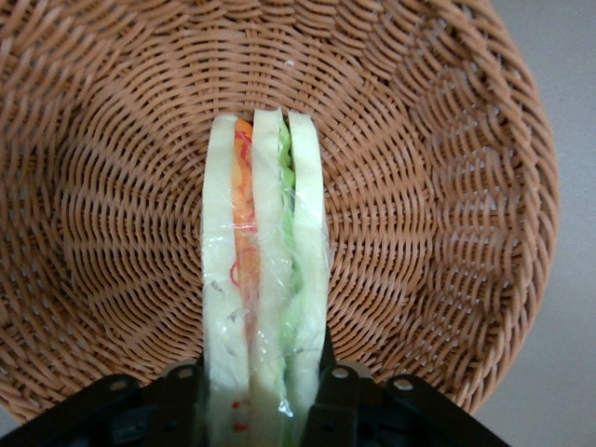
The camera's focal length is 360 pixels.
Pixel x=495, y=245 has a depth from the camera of 17.5 centimeters.
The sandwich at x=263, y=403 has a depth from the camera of 12.4 centimeters.
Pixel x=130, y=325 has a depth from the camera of 21.9 centimeters.
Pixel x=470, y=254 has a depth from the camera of 18.8 centimeters.
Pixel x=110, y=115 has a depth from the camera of 19.2 centimeters.
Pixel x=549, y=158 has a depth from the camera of 15.3 centimeters.
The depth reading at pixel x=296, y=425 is 12.5 centimeters.
